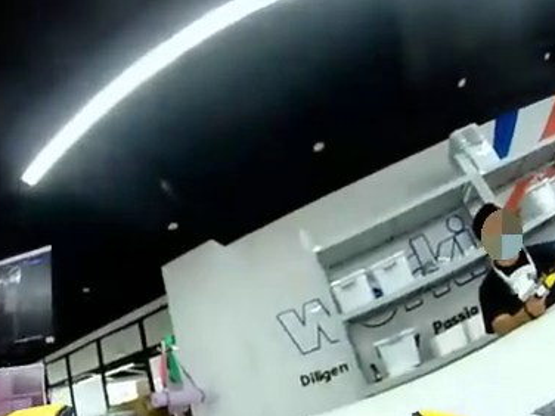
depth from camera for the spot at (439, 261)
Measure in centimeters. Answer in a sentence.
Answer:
The estimated depth of the spot at (439, 261) from the camera is 260.5 centimeters.
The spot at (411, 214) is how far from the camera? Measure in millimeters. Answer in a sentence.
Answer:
The camera sees the spot at (411, 214) at a depth of 2456 millimeters.
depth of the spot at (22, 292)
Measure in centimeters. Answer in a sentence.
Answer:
The range from the camera to the spot at (22, 292) is 78.3 centimeters.
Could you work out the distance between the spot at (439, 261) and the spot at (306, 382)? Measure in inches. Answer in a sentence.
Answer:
The spot at (439, 261) and the spot at (306, 382) are 65.6 inches apart.
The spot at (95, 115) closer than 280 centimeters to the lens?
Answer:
yep
